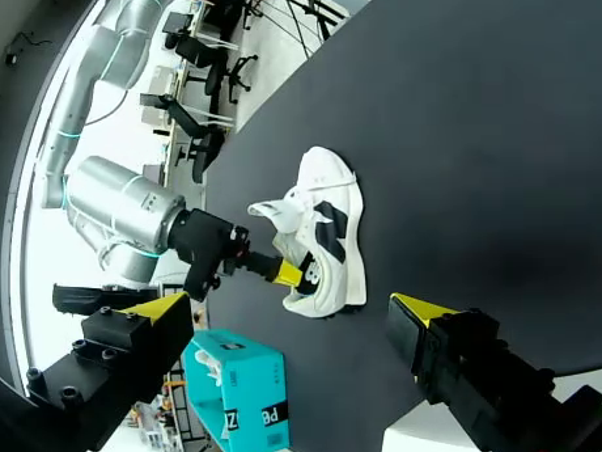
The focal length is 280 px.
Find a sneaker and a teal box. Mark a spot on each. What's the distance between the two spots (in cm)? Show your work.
Sneaker: at (317, 214), depth ≈ 41.7 cm
Teal box: at (242, 410), depth ≈ 46.3 cm
Gap across the image ≈ 46.7 cm
Depth gap = 46.3 − 41.7 = 4.6 cm
Straight-line distance = √(gap across the image² + depth gap²) = √(46.7² + 4.6²) = 46.9 cm
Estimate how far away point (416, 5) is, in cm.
36.3
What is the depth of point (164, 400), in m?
2.152
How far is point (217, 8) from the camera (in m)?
3.606
